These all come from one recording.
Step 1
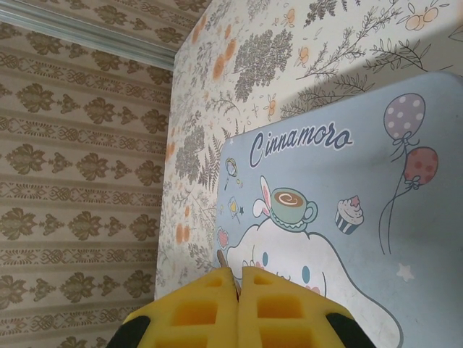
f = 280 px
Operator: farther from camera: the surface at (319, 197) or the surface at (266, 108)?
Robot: surface at (266, 108)
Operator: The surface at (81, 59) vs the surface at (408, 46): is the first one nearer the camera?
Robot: no
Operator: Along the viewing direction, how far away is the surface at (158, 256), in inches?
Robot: 25.2
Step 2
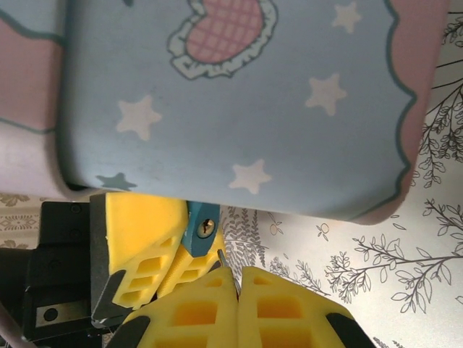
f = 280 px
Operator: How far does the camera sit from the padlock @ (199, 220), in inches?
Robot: 4.3
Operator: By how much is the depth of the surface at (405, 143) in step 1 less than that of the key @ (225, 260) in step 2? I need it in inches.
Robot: 1.4
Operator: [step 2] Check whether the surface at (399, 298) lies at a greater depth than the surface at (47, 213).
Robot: no
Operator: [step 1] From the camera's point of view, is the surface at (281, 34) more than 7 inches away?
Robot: yes
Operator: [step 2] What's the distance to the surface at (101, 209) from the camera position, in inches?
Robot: 5.0
